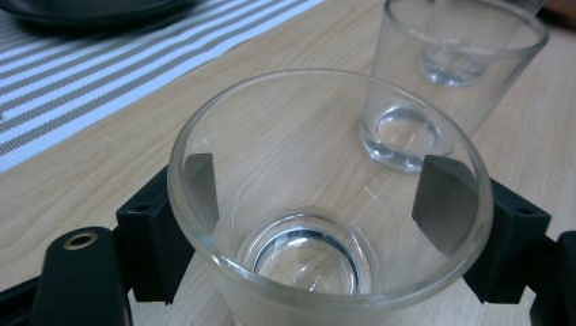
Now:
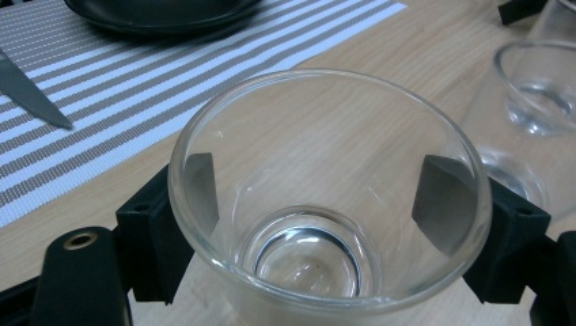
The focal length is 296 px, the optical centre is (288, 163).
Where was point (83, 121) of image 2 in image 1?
[14, 110]
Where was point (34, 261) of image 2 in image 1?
out of view
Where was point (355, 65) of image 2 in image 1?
[290, 43]
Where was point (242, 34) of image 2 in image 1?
[181, 24]
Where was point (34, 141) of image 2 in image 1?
out of view
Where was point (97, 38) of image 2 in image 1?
[27, 35]
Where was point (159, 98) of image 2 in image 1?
[96, 84]
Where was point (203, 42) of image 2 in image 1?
[141, 33]
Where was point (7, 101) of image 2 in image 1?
out of view
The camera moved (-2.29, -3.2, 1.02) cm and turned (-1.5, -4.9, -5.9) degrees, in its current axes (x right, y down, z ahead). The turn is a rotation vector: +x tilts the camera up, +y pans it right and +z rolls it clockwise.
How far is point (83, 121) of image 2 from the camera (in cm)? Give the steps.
Same point in image 1: (14, 110)
Lens distortion: small
Corrected for the turn = (14, 110) rotated by (1.5, 4.9, 5.9) degrees = (63, 81)
Disparity in y = 81 - 121 = -40 px
Pixels from centre = 81 - 163 = -82 px
Depth = (focal length · move down - pixels from centre · move ahead) / disparity = (296 · (-3.2) - (-82) · 1.02) / (-40) = (-947.2 - (-83.64)) / (-40) = -863.56 / (-40) = 21.6 cm
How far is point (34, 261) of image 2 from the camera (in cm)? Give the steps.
Same point in image 1: out of view, so can't triangulate
Depth ≈ 15.1 cm
